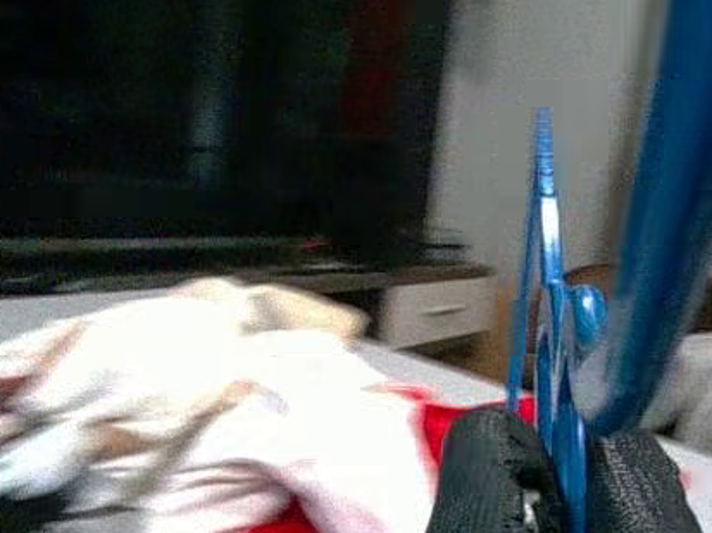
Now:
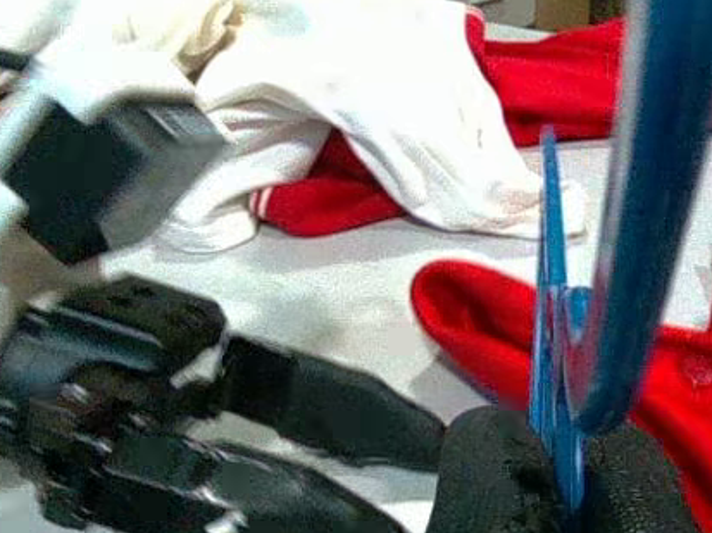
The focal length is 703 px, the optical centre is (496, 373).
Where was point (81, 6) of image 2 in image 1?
[130, 377]
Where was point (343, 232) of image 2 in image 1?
out of view
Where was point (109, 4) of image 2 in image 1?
[146, 378]
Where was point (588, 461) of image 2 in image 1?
on the gripper
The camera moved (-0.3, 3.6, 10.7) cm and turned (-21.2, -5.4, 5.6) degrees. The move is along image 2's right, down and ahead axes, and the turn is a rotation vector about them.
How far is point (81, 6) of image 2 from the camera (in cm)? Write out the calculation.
Match in image 1: (130, 377)
Lens distortion: small
With the camera's turn undone = (130, 377) rotated by (21.2, 5.4, -5.6) degrees = (182, 146)
Shift in y = 146 - 6 = 140 px
Pixels from centre = 146 - 373 = -227 px
Depth = (focal length × move down - pixels from centre × move ahead) / shift = (703 × 3.6 - (-227) × 10.7) / 140 = (2530.8 - (-2428.9)) / 140 = 4959.7 / 140 = 35.4 cm
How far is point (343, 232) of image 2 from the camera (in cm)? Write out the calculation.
Match in image 1: out of view, so can't triangulate
Depth ≈ 35.6 cm
